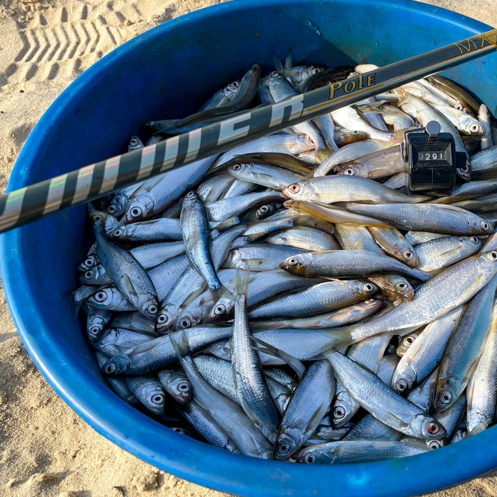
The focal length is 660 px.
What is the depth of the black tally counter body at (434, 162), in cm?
51.8
